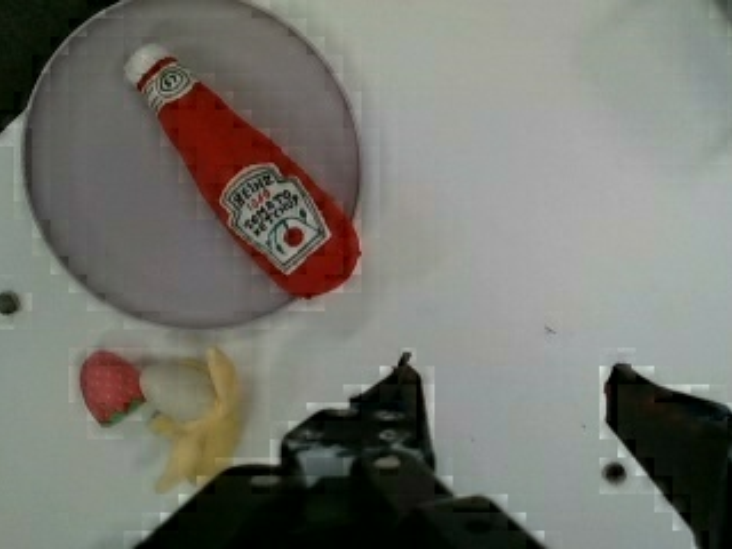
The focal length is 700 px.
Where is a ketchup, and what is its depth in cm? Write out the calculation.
Pixel: (239, 191)
Endpoints: (129, 66), (343, 280)
Size in the image = sqrt((343 - 129)^2 + (280 - 66)^2) = 303 px
True size: about 22.1 cm
Distance from the camera = focal length * true size / size in the image = 700 * 22.1 / 303 = 51.1 cm
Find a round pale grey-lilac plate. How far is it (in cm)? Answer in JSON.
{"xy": [101, 216], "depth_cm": 53.5}
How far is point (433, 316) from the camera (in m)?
0.547
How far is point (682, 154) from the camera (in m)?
0.554
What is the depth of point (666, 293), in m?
0.546
